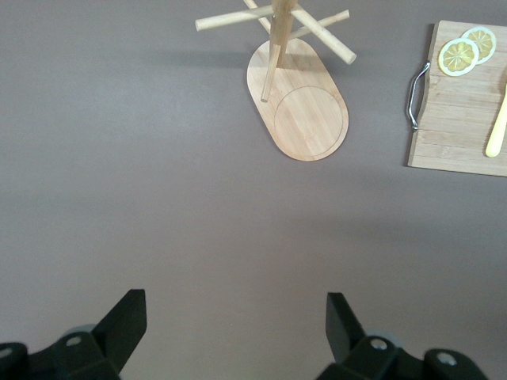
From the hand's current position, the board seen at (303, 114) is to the right.
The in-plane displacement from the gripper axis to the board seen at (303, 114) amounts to 3.6 in right and 6.5 in up.
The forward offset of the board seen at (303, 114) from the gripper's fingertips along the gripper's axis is 15.1 in.
